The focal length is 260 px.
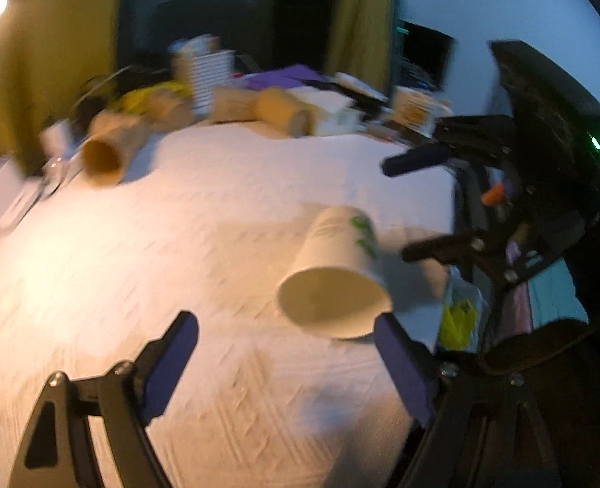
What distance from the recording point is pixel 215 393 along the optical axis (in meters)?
0.138

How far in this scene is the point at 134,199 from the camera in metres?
0.249

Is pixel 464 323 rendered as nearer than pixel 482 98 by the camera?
Yes

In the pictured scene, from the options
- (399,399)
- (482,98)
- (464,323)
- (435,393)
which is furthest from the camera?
(482,98)

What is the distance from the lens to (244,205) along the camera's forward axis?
262mm

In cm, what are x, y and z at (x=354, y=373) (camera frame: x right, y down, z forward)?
(3.9, 8.8, 16.1)

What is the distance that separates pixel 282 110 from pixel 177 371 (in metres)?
0.364

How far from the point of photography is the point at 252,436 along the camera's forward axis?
123mm

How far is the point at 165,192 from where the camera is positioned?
263mm

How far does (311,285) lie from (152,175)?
10.20 inches

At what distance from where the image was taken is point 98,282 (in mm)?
172

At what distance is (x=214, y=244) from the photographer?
22.2 cm

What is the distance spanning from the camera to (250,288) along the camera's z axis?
19.7 centimetres

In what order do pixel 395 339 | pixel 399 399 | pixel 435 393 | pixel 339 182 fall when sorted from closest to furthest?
1. pixel 435 393
2. pixel 395 339
3. pixel 399 399
4. pixel 339 182

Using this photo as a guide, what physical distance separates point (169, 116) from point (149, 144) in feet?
0.184

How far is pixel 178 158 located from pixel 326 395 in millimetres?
330

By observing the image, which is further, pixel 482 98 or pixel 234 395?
pixel 482 98

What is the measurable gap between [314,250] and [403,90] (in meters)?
0.485

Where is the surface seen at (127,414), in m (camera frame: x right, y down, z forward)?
(-0.046, 0.047, 0.048)

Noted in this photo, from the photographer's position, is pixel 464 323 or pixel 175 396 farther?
pixel 464 323

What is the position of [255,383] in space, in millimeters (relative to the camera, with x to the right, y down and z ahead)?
(-27, 89, 148)

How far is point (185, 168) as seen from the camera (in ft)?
0.981

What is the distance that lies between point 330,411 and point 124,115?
1.450 feet
